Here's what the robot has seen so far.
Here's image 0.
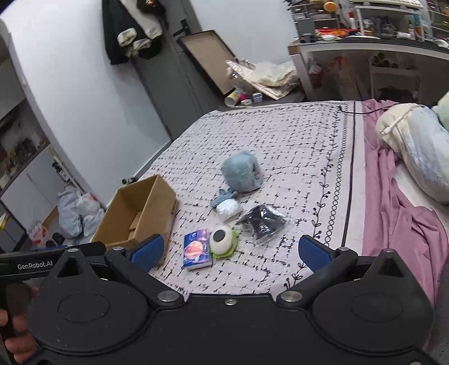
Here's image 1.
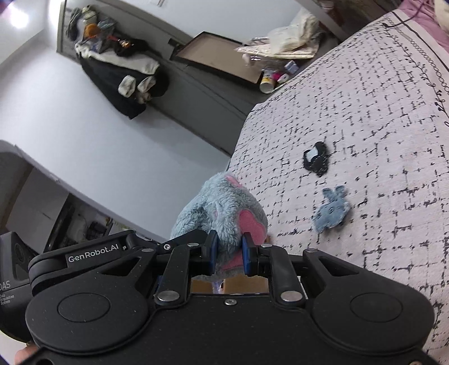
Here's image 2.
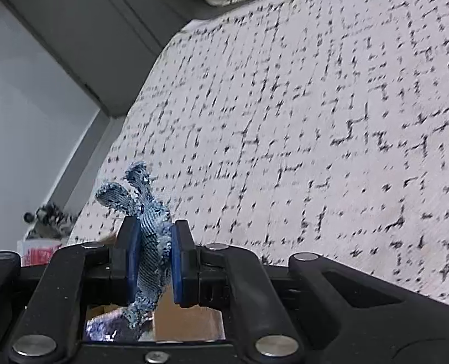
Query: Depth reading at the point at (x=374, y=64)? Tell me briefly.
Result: I'd estimate 17.8 inches.
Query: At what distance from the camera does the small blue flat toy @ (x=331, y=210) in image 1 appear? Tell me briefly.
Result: It's about 9.8 inches away.
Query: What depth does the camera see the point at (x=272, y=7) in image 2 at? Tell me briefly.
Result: The point at (x=272, y=7) in image 2 sits about 26.1 inches away.
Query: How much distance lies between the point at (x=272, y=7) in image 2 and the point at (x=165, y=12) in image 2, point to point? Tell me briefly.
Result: 31.7 inches or so.
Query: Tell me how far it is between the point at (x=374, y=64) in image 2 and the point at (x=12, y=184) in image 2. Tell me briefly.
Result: ~54.5 inches
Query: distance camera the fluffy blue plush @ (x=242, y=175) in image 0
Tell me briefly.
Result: 16.3 inches from the camera.
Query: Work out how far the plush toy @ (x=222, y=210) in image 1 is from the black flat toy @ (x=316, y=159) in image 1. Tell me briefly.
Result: Close to 9.8 inches.
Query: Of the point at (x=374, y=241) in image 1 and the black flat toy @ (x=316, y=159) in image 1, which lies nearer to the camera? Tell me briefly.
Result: It's the point at (x=374, y=241) in image 1.
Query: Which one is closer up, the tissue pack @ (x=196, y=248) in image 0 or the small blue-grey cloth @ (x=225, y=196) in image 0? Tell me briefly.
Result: Looks like the tissue pack.
